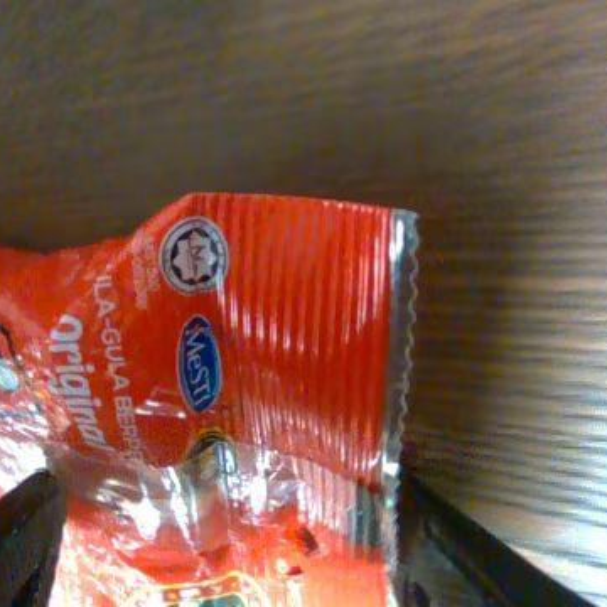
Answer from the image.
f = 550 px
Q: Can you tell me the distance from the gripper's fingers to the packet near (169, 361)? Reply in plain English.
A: 34 mm.
